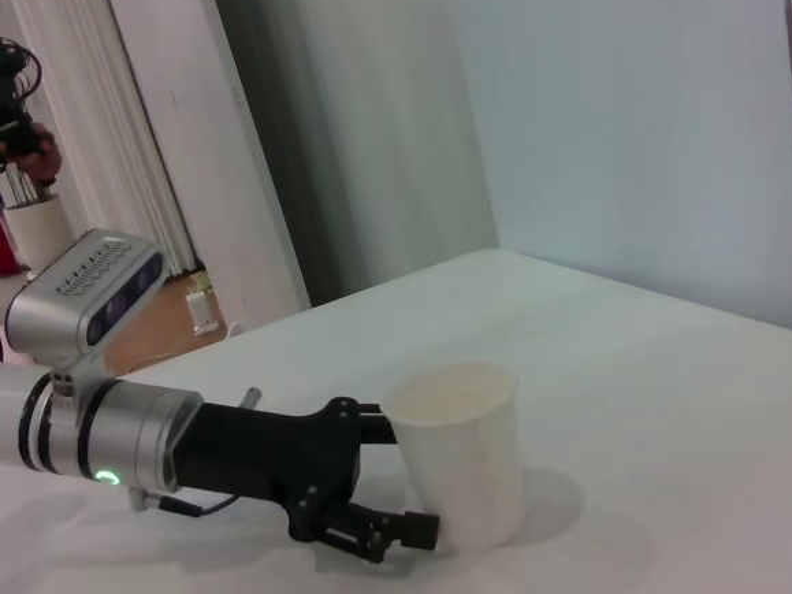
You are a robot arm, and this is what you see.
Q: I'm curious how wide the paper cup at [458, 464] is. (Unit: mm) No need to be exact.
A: Approximately 59 millimetres
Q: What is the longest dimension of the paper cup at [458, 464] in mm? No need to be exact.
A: Approximately 97 millimetres
